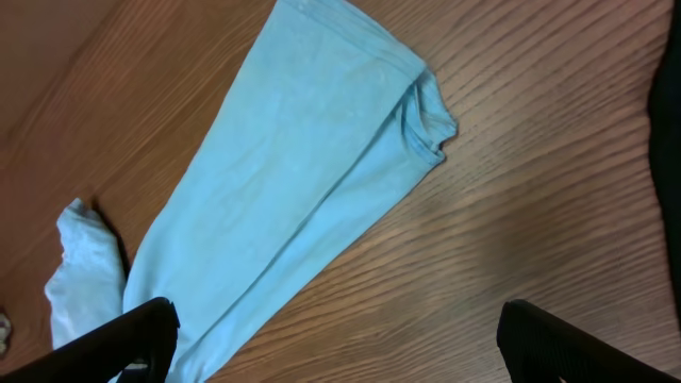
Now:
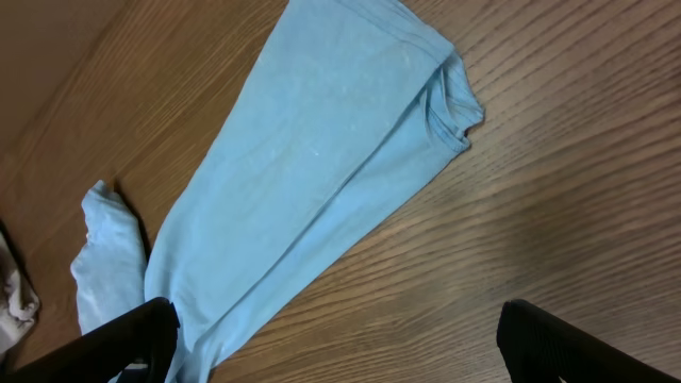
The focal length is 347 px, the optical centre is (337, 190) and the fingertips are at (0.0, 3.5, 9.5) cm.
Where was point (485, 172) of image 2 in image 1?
[460, 184]
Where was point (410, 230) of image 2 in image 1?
[390, 242]
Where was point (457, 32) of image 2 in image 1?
[429, 49]
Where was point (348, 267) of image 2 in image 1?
[330, 280]
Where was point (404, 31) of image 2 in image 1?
[379, 49]
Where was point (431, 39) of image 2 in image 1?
[404, 57]
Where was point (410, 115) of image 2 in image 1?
[386, 129]
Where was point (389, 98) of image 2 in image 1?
[366, 114]
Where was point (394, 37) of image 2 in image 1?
[369, 55]
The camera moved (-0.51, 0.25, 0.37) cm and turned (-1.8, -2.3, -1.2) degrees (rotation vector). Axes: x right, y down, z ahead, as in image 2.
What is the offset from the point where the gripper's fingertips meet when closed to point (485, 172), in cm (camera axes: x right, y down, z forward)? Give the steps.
Match in image 1: (460, 184)
Lens distortion: small
Corrected for the turn = (460, 184) rotated by (1.8, 2.3, 1.2) degrees = (476, 176)
Shift in x = 476 - 485 = -9 px, too small to triangulate
Depth by eye ~ 26.0 cm
Right of the camera = (x - centre x) * depth / focal length = (485 - 337) * 26.0 / 347 = 11.1 cm
Down from the camera = (y - centre y) * depth / focal length = (172 - 190) * 26.0 / 347 = -1.3 cm
From the fingertips = (right, down, depth) - fingertips = (11.1, -1.3, 26.0) - (0.0, 3.5, 9.5) = (11.1, -4.8, 16.5) cm
Between the fingers? no
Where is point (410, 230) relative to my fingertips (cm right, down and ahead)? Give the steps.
Match in image 1: (390, 242)
Lens distortion: small
Corrected for the turn = (390, 242) rotated by (1.8, 2.3, 1.2) degrees = (403, 232)
Shift in x = 403 - 410 = -7 px, too small to triangulate
Depth by eye ~ 28.7 cm
Right of the camera = (x - centre x) * depth / focal length = (410 - 337) * 28.7 / 347 = 6.0 cm
Down from the camera = (y - centre y) * depth / focal length = (230 - 190) * 28.7 / 347 = 3.3 cm
From the fingertips = (right, down, depth) - fingertips = (6.0, 3.3, 28.7) - (0.0, 3.5, 9.5) = (6.0, -0.2, 19.2) cm
Between the fingers? no
